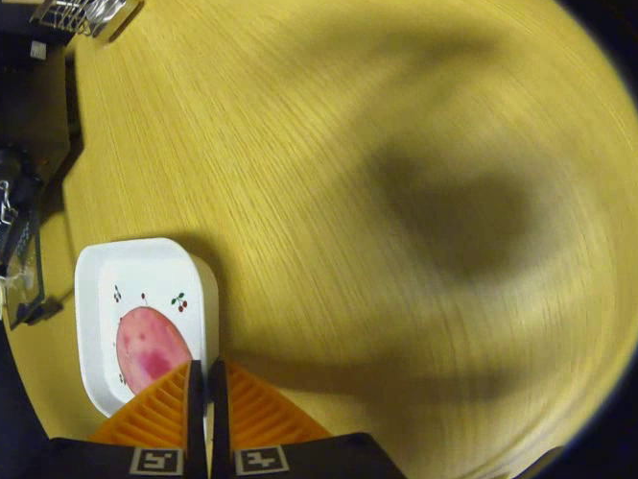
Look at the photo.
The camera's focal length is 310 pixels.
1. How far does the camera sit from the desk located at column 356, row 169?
5 inches.
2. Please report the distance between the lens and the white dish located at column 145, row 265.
7 inches.
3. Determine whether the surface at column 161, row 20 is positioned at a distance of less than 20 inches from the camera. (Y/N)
Y.
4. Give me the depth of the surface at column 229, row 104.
6 inches.
